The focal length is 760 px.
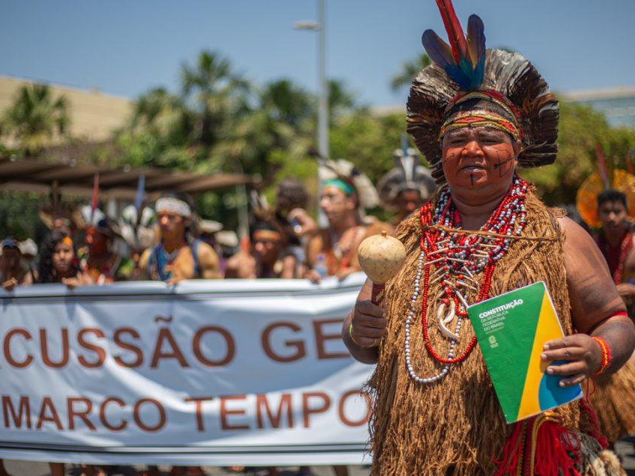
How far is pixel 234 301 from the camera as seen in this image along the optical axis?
5.10 m

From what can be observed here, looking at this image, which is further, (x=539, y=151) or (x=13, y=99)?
(x=13, y=99)

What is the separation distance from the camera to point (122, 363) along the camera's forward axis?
5.19 meters

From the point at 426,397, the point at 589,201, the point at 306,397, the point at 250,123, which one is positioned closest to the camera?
the point at 426,397

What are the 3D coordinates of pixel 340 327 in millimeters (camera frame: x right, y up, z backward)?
(149, -584, -4967)

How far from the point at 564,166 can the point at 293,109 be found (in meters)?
13.4

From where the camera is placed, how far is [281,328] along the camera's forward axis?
5.04m

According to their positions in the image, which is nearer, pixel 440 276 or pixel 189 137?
pixel 440 276

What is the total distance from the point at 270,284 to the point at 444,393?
9.12 ft

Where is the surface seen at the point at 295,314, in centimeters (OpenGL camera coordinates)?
(-15, -51, -504)

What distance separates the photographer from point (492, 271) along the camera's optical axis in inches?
97.2

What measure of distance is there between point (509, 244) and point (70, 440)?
149 inches

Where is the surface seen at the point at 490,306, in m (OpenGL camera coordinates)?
(0.51, -0.20, -2.25)

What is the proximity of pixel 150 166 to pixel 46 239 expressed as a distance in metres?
26.8

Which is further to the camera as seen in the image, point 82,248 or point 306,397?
point 82,248

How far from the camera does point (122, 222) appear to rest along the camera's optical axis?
37.7 ft

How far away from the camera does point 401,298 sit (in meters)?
2.59

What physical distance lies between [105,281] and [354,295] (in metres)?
2.26

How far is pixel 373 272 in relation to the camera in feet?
7.41

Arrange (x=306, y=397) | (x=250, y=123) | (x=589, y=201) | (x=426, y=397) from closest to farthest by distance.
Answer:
(x=426, y=397) < (x=306, y=397) < (x=589, y=201) < (x=250, y=123)

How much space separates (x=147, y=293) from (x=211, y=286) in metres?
0.45

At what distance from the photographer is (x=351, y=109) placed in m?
40.6

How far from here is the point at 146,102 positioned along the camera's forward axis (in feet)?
118
